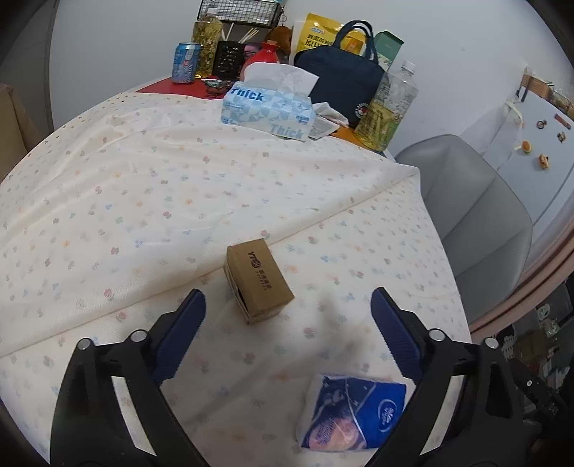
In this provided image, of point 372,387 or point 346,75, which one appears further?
point 346,75

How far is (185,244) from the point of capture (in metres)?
0.150

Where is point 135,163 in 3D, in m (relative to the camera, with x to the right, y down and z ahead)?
(-0.161, -0.070, 0.186)

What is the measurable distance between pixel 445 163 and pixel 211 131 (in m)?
0.572

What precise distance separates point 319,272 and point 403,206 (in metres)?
0.222

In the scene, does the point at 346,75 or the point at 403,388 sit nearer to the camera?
the point at 403,388

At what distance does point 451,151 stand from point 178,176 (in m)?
0.639

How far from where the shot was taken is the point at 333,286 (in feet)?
0.588

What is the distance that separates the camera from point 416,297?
7.88 inches

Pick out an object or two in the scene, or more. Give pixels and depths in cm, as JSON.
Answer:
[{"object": "blue wrapper", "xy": [353, 413], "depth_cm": 9.3}, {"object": "tissue box", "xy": [269, 108], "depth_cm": 28.0}, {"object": "small brown box", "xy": [257, 281], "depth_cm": 12.6}, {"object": "desk", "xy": [144, 201], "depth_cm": 16.9}, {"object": "dark blue bag", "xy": [341, 79], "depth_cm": 41.9}, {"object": "bottle", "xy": [387, 111], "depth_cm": 39.2}]

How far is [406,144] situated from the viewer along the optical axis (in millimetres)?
855

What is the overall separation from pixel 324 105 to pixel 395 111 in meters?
0.161

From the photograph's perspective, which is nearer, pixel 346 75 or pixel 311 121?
pixel 311 121

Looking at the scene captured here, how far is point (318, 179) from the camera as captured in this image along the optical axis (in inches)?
10.50

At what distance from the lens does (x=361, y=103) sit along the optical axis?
1.488ft

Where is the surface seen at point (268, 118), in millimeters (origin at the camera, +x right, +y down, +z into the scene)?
(-27, -161, 290)

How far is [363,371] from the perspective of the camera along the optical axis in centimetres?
13.4

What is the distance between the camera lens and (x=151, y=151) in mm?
200
